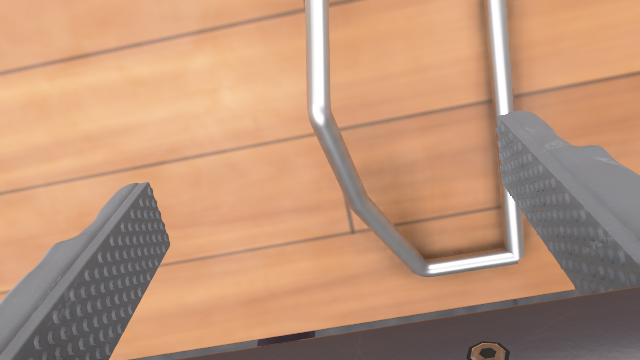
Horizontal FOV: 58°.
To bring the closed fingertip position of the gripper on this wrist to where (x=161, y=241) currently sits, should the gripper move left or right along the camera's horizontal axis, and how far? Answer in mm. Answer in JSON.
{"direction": "left", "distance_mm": 53}

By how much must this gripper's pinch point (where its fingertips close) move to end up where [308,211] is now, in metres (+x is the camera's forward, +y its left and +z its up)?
(0.177, 0.009, -0.019)

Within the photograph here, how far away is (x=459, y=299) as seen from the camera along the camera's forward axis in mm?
386

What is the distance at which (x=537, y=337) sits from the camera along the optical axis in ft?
0.22

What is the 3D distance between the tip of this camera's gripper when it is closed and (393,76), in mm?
162

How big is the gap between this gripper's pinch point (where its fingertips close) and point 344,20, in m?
0.16

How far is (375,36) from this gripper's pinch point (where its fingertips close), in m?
0.16

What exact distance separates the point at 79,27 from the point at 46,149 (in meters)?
0.08

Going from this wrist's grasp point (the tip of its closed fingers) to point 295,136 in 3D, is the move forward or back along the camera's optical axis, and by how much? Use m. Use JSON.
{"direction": "forward", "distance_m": 0.159}

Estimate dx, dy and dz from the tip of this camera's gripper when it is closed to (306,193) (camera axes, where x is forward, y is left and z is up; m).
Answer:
(0.173, 0.010, -0.007)

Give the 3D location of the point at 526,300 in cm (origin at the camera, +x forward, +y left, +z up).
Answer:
(129.7, -46.5, -27.1)

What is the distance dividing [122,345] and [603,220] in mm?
369

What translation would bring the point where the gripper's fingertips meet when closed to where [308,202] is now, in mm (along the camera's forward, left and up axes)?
(175, 9, -13)

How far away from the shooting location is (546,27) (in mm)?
319

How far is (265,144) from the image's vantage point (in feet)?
1.14

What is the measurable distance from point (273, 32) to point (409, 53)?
0.08 metres

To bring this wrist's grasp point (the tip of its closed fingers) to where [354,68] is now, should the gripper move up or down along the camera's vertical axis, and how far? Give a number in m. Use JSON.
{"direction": "up", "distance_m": 0.065}

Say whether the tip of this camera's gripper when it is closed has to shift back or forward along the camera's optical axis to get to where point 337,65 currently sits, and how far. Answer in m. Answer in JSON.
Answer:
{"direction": "forward", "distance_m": 0.143}

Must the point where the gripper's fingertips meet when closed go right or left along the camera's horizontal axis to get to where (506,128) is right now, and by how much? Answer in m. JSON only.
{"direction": "right", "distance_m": 0.052}

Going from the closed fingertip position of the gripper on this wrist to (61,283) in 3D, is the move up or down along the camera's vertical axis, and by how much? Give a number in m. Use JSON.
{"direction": "down", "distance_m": 0.023}
